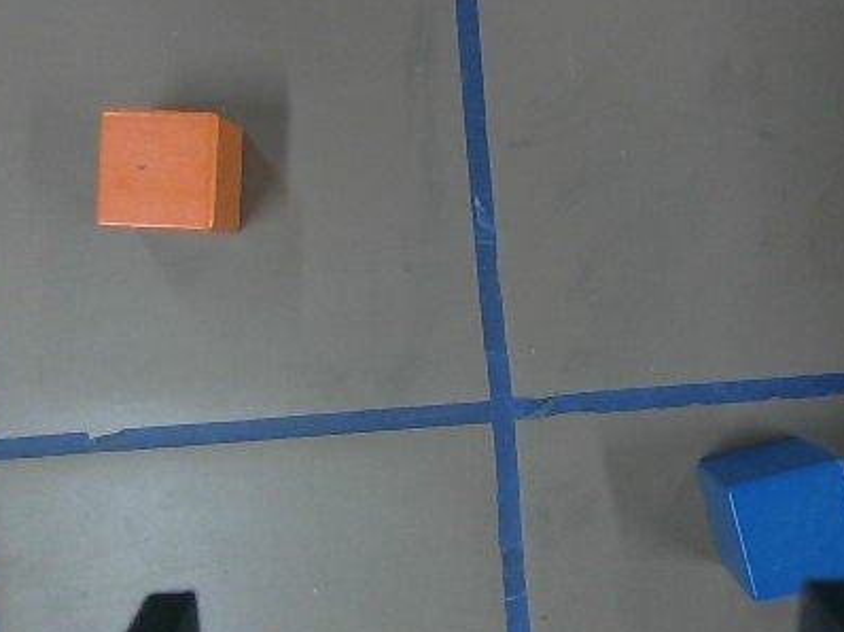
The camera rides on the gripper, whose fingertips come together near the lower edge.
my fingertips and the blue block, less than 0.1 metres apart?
nope
